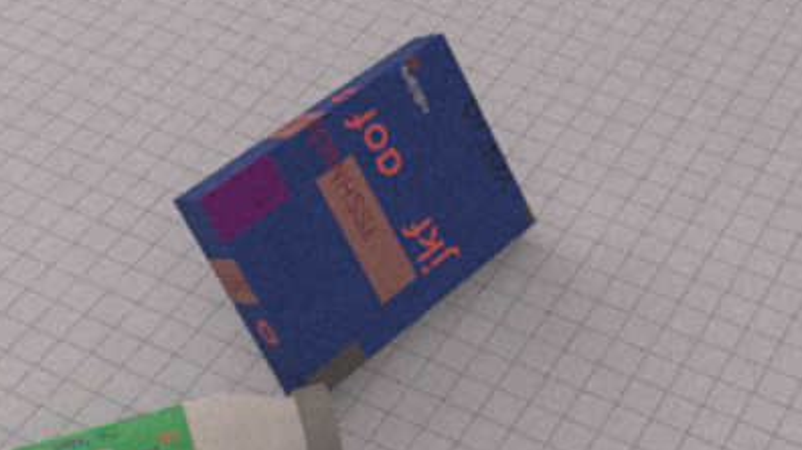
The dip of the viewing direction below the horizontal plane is 45°.
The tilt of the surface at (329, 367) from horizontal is 56°.
